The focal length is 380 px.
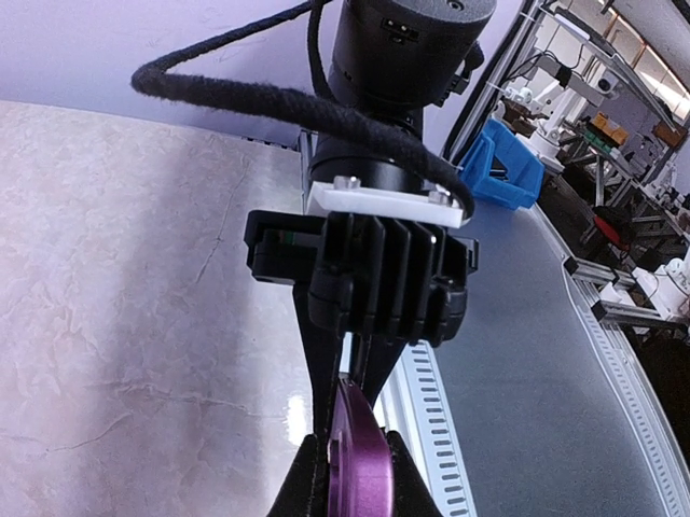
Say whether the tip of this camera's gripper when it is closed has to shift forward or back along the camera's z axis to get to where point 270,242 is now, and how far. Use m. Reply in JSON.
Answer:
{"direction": "forward", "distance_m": 0.056}

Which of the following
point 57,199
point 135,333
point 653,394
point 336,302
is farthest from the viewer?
point 653,394

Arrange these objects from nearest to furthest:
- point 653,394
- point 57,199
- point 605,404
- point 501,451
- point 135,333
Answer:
1. point 135,333
2. point 501,451
3. point 57,199
4. point 605,404
5. point 653,394

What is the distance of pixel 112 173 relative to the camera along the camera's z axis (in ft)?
1.304

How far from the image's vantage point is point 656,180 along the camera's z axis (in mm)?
2426

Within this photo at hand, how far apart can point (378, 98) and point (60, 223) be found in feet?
1.147

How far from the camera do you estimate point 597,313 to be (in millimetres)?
566

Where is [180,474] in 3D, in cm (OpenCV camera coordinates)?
(-11.2, 14.5, 21.2)

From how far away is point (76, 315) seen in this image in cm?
26.0

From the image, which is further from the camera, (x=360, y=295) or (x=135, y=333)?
(x=135, y=333)

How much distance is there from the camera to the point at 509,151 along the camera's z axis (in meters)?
0.749

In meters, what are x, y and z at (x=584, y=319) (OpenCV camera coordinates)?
(0.397, 0.100, 0.544)

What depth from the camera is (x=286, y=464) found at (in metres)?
0.246

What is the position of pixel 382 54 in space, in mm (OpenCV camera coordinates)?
(14, -78, 130)

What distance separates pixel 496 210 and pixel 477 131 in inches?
6.22

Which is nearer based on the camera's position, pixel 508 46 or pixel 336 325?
pixel 336 325

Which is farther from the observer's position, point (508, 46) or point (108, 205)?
point (508, 46)

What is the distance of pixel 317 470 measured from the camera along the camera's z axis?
73 millimetres

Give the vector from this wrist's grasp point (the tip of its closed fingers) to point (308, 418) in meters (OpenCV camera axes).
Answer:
(-0.030, 0.074, 0.185)

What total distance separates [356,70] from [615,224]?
2.915 meters

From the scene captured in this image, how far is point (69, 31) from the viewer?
439 millimetres

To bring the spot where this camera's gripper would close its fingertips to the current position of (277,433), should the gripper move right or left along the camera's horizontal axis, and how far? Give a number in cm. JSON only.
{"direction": "left", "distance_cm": 5.3}

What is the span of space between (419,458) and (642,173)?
376.8cm

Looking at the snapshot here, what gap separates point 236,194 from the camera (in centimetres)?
45.3

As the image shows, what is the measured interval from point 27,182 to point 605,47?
0.786m

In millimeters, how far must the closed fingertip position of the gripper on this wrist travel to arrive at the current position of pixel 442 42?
134

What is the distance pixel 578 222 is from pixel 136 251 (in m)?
3.512
